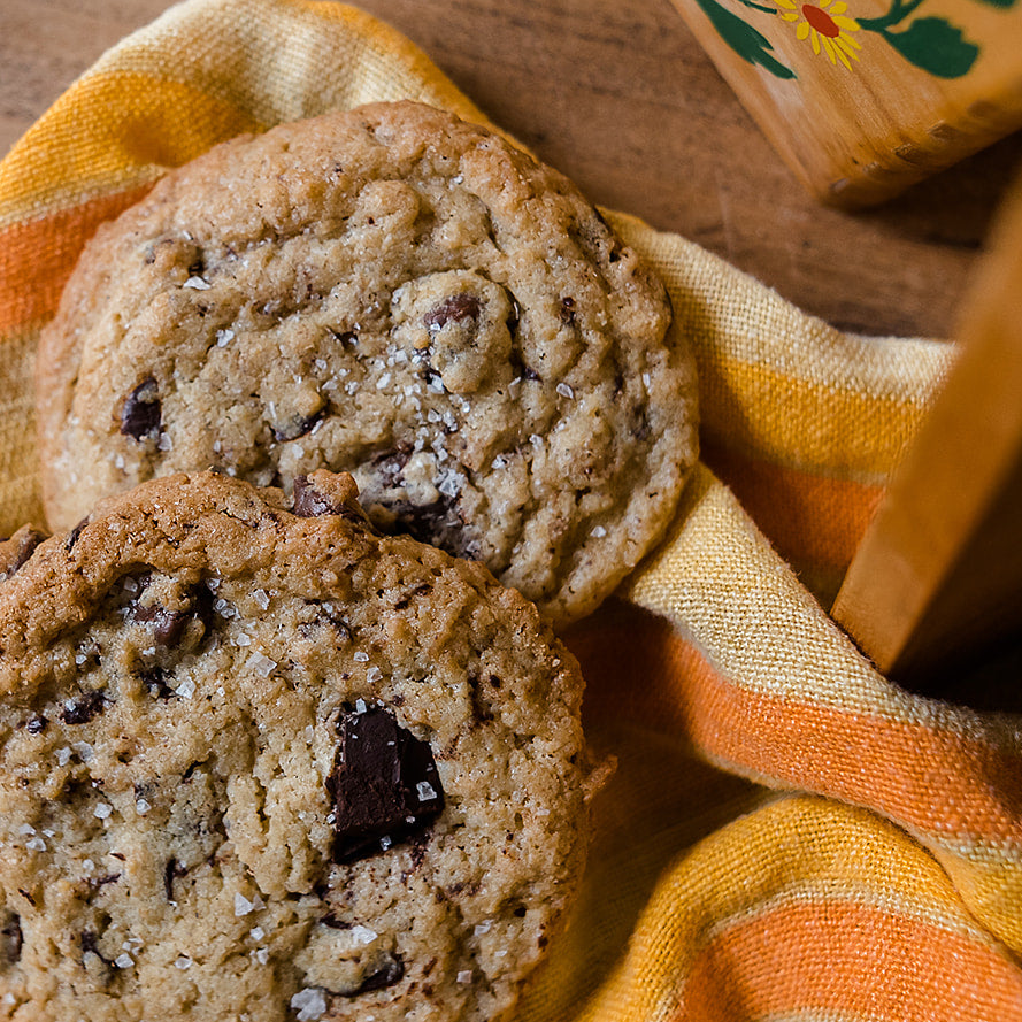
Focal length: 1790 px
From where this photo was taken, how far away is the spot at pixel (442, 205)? 25.2 centimeters
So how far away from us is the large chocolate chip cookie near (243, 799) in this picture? 23.8 centimeters
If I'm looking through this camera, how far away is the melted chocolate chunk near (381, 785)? 23.6 centimeters
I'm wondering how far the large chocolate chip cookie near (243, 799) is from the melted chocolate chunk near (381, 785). 1.9 centimeters
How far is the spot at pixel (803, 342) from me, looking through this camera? 26.6 centimeters
